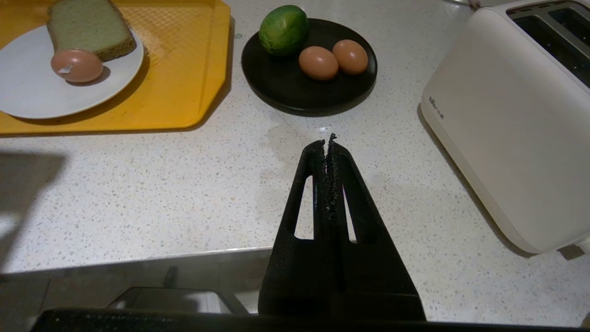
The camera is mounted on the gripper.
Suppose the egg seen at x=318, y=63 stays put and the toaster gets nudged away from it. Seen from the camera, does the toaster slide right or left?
right

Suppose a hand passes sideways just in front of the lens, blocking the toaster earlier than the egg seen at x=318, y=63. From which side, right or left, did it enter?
right

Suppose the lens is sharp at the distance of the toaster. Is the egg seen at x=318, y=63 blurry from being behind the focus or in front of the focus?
behind the focus

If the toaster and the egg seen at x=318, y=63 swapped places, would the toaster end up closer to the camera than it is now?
no

